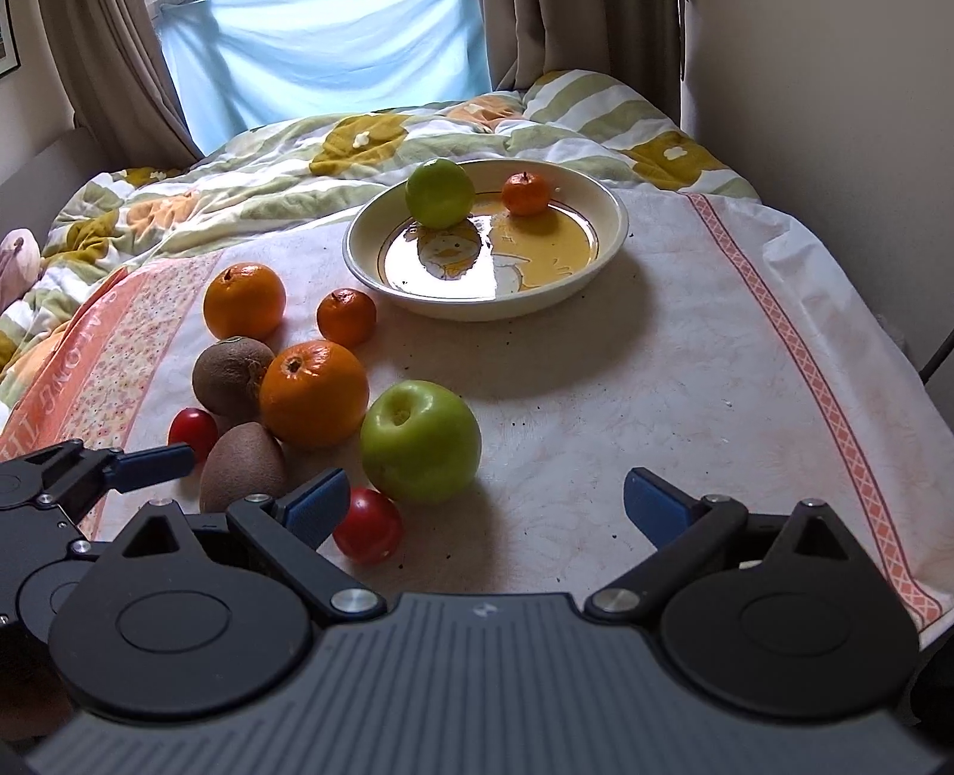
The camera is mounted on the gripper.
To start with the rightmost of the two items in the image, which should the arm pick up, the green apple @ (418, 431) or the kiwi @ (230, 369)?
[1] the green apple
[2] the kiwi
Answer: [1]
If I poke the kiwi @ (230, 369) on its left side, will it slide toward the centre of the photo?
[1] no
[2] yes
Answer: [2]
